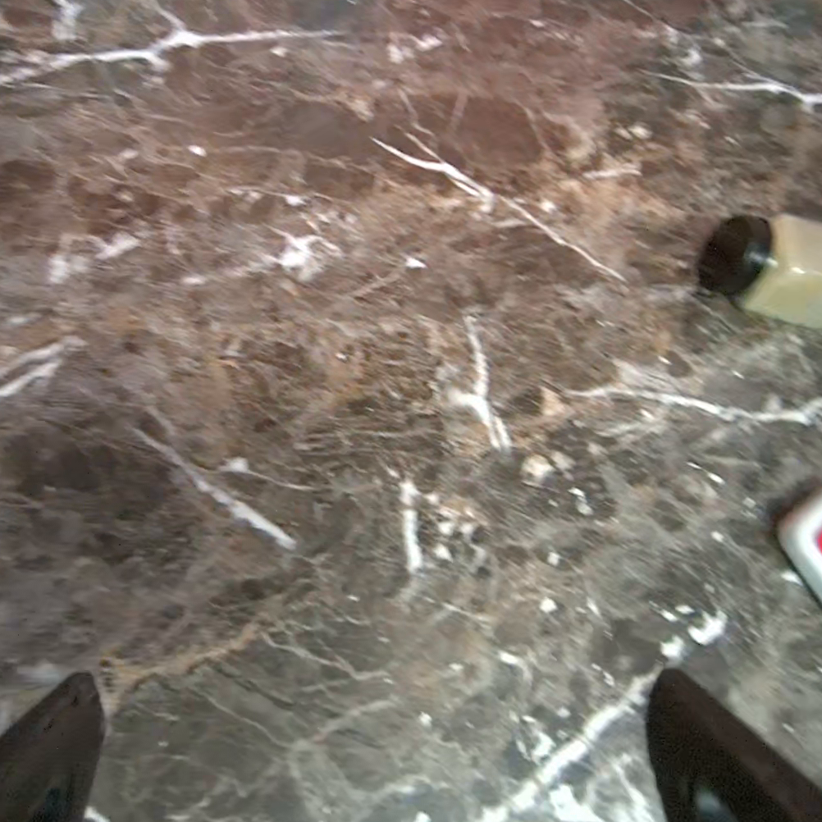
If the photo were rotated 360 degrees, which side would the black cap at pixel (733,262) end up on, left or right?
right
Does the right side of the frame lie nearer to the small bottle at pixel (805,272) than the left side does?
yes
